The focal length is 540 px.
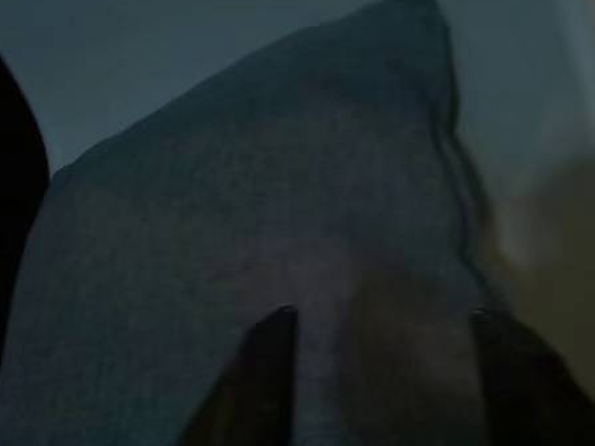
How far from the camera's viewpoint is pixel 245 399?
80 mm

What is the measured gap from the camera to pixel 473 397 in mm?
110

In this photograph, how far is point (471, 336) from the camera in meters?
0.111

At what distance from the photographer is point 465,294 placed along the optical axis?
0.160 metres

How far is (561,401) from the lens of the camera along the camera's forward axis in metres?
0.076

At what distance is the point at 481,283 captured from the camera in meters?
0.165

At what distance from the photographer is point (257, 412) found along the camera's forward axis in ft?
0.256

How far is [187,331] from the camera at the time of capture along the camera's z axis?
15.2 cm

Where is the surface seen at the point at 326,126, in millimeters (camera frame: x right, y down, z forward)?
(10, -31, 176)

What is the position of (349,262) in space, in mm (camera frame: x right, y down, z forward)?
(16, 12, 162)

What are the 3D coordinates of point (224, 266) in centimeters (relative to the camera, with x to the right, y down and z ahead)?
(-2.1, 1.3, 15.7)

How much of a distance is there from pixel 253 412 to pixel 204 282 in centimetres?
8.2

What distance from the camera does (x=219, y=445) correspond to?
7.3 centimetres
